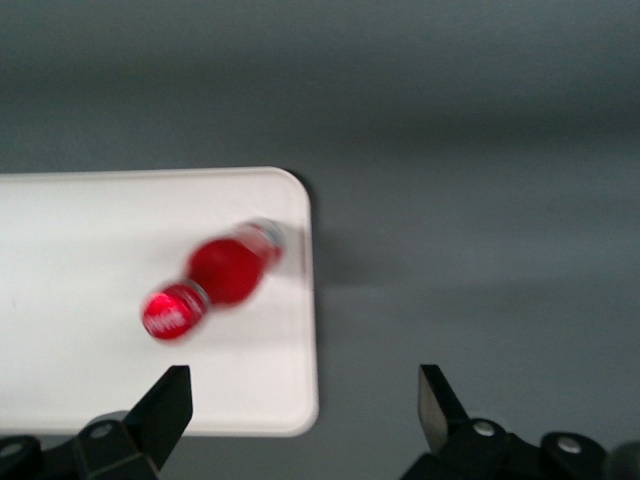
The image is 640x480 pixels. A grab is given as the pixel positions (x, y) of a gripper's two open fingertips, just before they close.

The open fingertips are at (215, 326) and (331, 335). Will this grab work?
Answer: No

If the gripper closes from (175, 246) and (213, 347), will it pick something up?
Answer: Yes

